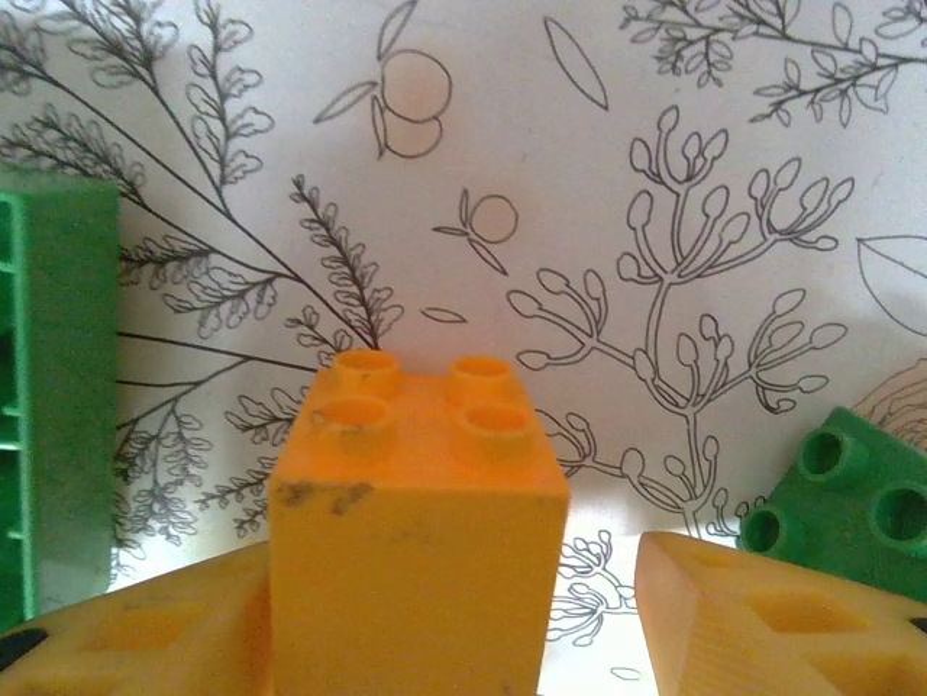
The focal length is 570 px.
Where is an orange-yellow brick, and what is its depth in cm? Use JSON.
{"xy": [416, 495], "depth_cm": 5.8}
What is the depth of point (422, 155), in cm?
7.7
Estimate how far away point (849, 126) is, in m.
0.081
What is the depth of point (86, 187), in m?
0.068
